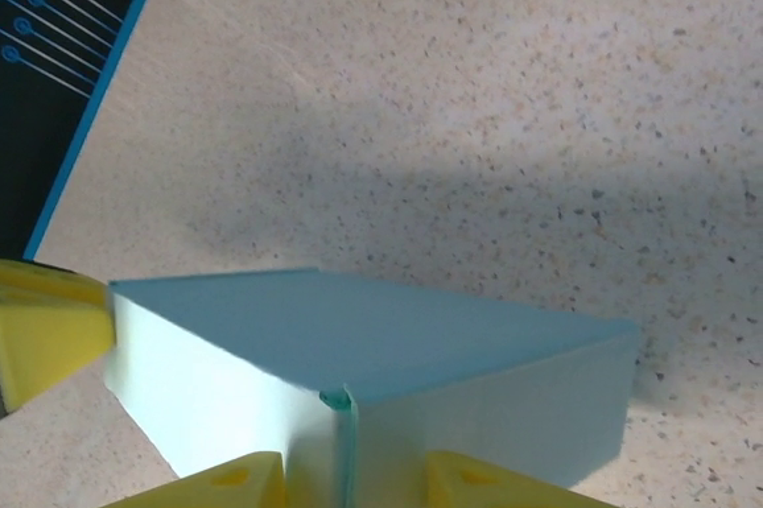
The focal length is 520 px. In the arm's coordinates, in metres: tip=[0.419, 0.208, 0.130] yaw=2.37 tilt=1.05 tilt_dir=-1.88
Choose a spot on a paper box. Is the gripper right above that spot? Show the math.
Paper box: pixel (354, 375)
Where the gripper would land: (350, 476)
Offset right in the image ~ 0.002 m
Offset up in the image ~ 0.018 m
Image right, in the arm's axes = (cos(yaw), sin(yaw)) = (cos(2.37), sin(2.37)) = (-0.717, 0.697)
Image up, in the arm's axes = (-sin(yaw), cos(yaw)) = (-0.697, -0.717)
Move = offset right * image right + offset up * image up = 0.002 * (-0.717, 0.697) + 0.018 * (-0.697, -0.717) = (-0.014, -0.012) m
Target = tip + move = (0.419, 0.208) + (-0.014, -0.012) = (0.405, 0.196) m
Length of the move = sqrt((-0.014)**2 + (-0.012)**2) = 0.018 m
Lined up (within 0.02 m)? 0.018 < 0.02, so yes
